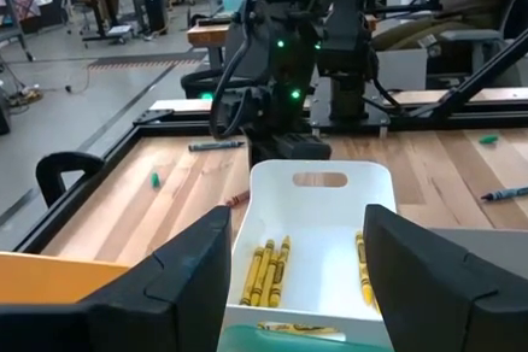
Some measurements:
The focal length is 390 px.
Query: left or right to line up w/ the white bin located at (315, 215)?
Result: From what I can see, right.
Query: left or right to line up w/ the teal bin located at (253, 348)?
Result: From what I can see, left.
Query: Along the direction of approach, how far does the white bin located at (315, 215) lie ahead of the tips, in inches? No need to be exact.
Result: 11 in.
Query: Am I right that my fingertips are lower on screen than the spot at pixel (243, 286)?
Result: No.
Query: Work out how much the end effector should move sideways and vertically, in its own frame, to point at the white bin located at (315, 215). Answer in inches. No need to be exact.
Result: Move 2 in to the right and 6 in down.
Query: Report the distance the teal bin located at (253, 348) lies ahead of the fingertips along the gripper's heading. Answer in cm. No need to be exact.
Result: It's 10 cm.
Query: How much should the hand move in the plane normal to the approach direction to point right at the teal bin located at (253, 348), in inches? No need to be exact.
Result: To center the teal bin located at (253, 348) on the tool axis, the gripper moves 1 in to the left and 6 in down.
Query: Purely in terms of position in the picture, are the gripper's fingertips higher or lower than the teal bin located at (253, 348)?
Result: The gripper's fingertips are higher in the picture.
